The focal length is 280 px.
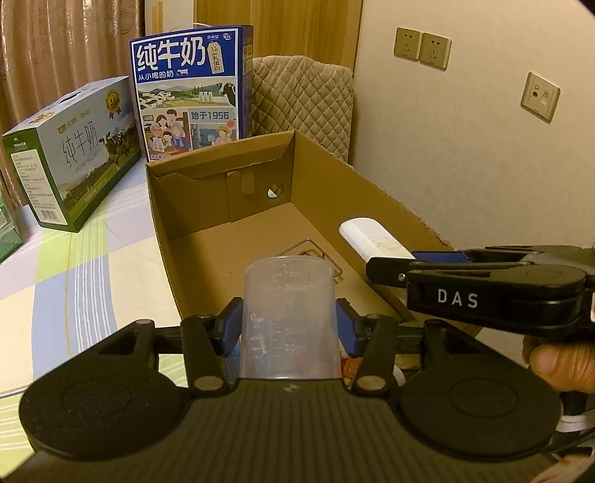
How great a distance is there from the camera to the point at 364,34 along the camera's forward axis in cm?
65.7

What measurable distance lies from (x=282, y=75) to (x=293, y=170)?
0.333 m

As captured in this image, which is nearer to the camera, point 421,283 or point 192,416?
point 192,416

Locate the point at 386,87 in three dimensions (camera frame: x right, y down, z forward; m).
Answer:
(0.280, -0.437, 0.696)

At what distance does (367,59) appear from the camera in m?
0.699

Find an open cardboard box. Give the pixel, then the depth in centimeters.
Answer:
(223, 230), 40.0 centimeters

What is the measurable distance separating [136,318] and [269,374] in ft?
0.816

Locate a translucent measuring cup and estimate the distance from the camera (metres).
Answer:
[290,297], 0.136 metres

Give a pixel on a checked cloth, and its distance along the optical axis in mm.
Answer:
[93,268], 331 mm

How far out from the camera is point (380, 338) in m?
0.084

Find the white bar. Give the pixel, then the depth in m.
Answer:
(372, 238), 0.205 m

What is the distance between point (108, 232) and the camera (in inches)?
15.10

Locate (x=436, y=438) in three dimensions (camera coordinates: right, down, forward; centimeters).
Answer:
(2.9, 4.0, 3.8)

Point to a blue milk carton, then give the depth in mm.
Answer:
[193, 89], 433 mm

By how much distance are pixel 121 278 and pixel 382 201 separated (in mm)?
341

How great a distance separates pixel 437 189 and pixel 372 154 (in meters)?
0.251

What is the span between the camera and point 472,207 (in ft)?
2.026

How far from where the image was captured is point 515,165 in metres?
0.475

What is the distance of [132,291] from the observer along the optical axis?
31.2 centimetres

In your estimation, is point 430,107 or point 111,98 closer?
point 111,98

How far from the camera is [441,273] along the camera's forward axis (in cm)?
10.8

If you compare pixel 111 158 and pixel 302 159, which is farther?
pixel 111 158

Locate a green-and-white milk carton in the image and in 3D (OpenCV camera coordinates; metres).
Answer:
(74, 156), at (-0.356, -0.132, 0.342)
